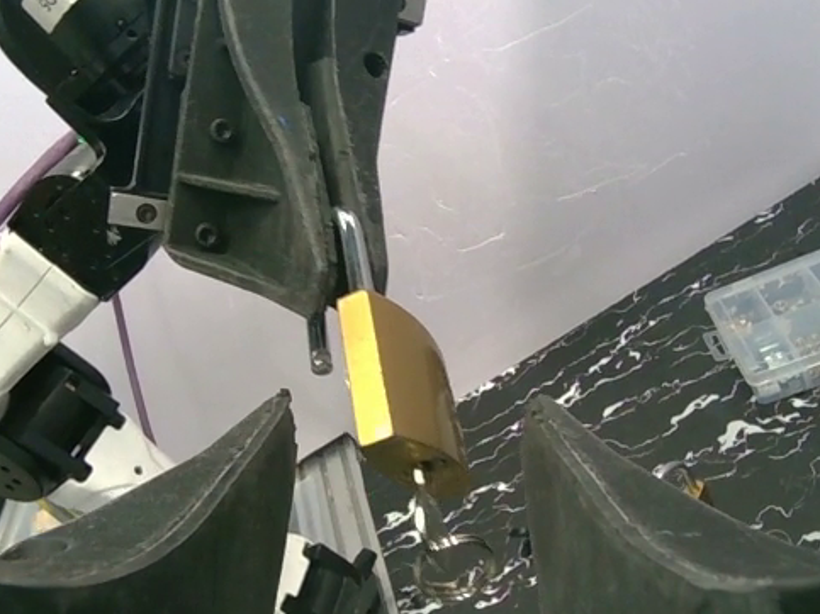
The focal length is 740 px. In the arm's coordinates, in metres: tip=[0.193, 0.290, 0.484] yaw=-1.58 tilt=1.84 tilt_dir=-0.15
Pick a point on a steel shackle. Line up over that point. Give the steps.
Steel shackle: pixel (357, 255)
Going straight down, the gripper lands: below the picture
Offset right in the picture ≈ 0.005 m
Offset up in the picture ≈ 0.026 m
Picture right, in the arm's axes = (cos(yaw), sin(yaw)) = (cos(-1.58), sin(-1.58)) = (-0.009, -1.000)
Picture up, in the arm's axes = (-sin(yaw), cos(yaw)) = (1.000, -0.009)
Move = offset right × picture right + offset up × picture up = 0.005 × (-0.009, -1.000) + 0.026 × (1.000, -0.009) = (0.026, -0.005) m
New position = tip + move = (0.193, 0.290) + (0.026, -0.005) = (0.219, 0.285) m
Length of the move = √(0.026² + (-0.005)²) = 0.026 m
Lined up already (within 0.02 m)? 0.026 ≥ 0.02, so no
